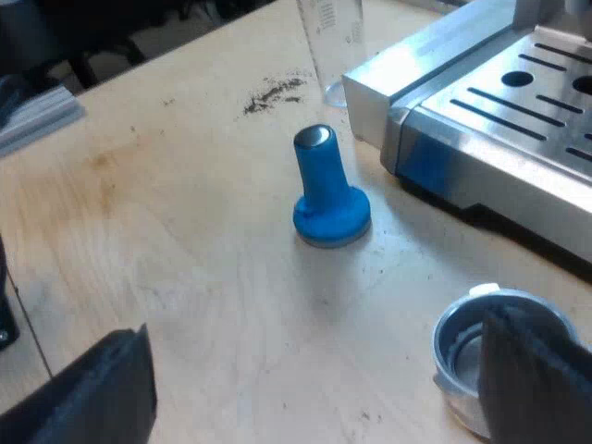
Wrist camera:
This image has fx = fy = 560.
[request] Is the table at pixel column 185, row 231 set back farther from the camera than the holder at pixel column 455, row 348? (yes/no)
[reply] yes
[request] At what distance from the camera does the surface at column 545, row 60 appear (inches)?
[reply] ~14.1 in
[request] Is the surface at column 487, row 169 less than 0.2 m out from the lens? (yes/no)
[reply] no
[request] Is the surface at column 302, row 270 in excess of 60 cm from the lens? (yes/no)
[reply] no
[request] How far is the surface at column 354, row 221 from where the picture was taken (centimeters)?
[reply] ~35.2 cm
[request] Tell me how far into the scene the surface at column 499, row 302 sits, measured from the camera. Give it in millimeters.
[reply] ~267 mm
